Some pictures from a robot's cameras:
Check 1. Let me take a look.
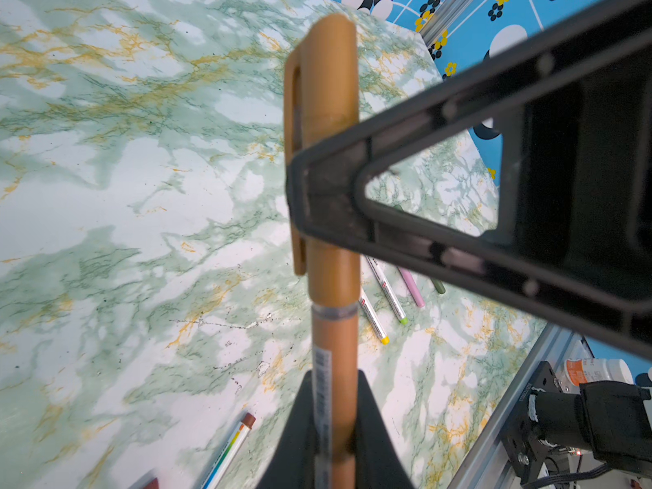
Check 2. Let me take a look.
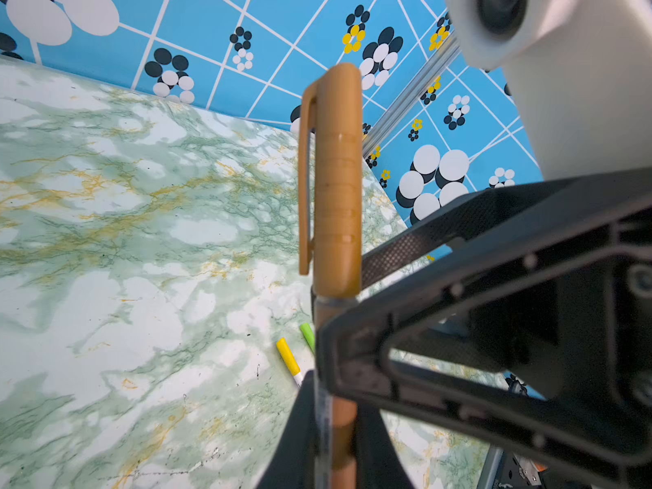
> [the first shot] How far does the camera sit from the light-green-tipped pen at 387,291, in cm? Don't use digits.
thirty-four centimetres
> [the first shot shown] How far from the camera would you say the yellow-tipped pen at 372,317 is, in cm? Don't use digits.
thirty-two centimetres
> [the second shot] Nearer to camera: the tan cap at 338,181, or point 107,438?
the tan cap at 338,181
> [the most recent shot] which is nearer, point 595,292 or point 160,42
point 595,292
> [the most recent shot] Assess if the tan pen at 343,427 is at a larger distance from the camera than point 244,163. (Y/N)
N
